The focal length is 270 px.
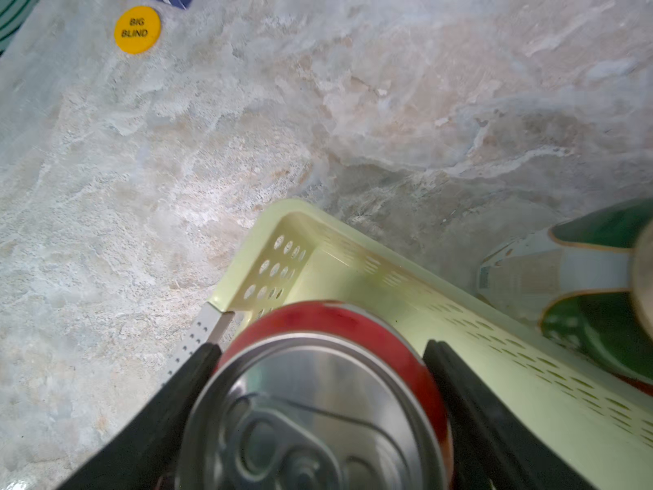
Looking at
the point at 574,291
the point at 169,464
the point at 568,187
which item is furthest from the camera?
the point at 568,187

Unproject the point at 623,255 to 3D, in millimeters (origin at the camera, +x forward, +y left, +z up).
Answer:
(96, -100, -3)

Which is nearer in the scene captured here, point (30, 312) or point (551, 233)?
point (551, 233)

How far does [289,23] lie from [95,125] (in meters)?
0.21

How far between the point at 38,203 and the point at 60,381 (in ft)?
0.51

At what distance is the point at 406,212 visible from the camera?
21.9 cm

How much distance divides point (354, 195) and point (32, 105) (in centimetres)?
35.0

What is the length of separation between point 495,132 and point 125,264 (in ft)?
1.06

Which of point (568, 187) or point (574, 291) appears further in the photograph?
point (568, 187)

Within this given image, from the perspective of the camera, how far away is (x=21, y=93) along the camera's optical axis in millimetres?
282

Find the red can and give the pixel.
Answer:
(316, 403)

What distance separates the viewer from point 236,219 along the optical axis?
231 mm

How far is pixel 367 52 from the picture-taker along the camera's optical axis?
25.3cm

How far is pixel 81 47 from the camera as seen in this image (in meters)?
0.29

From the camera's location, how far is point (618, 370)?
0.329ft

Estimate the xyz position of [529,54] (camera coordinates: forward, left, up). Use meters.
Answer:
(0.238, -0.172, 0.151)

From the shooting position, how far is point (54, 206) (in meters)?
0.25

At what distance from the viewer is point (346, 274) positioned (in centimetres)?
20.8
